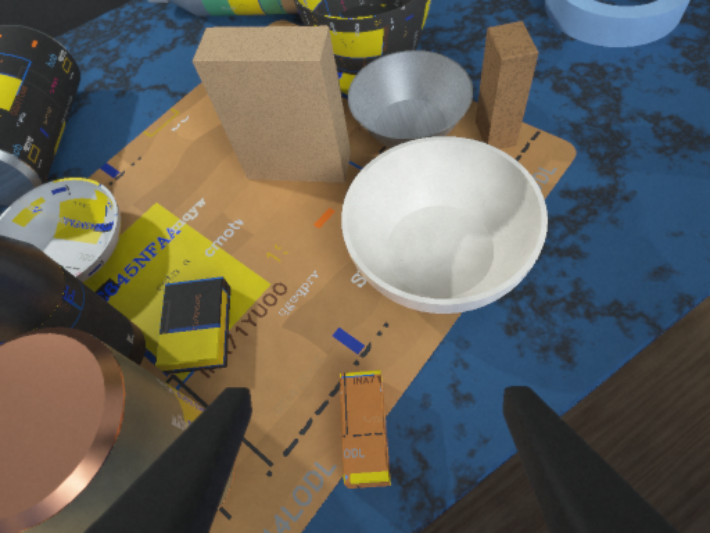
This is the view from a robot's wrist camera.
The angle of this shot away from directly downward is 30 deg.
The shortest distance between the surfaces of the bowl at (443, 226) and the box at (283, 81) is 27mm.
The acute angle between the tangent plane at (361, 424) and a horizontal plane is 0 deg.
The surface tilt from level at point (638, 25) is 90 deg.
